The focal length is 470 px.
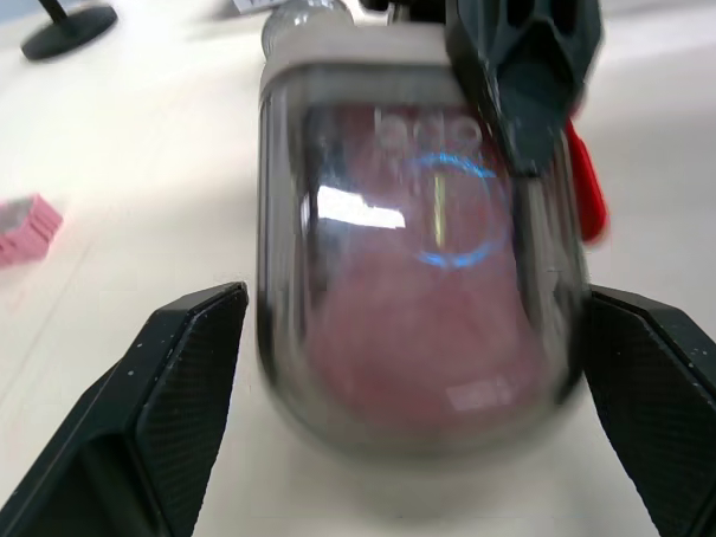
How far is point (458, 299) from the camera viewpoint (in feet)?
0.280

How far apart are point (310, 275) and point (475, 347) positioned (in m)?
0.033

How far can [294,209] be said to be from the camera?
8.7 centimetres

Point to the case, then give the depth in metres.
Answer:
(412, 260), 0.087 metres

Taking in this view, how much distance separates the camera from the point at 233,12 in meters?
0.400

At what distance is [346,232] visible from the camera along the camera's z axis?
3.37 inches

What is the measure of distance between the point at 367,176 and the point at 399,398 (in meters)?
0.042

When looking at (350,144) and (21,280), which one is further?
(21,280)

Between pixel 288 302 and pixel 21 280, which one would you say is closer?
pixel 288 302

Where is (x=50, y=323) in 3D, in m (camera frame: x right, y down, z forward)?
(-0.143, 0.026, 0.215)

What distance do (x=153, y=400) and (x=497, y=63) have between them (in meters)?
0.079

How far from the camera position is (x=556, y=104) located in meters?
0.086

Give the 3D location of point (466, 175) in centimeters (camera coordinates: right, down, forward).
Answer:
(2.1, -1.8, 8.9)

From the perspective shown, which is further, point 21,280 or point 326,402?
point 21,280

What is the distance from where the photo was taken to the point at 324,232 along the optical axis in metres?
0.085

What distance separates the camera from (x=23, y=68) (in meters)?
0.456

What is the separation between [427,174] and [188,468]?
0.216 feet

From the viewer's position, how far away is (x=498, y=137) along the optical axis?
89mm
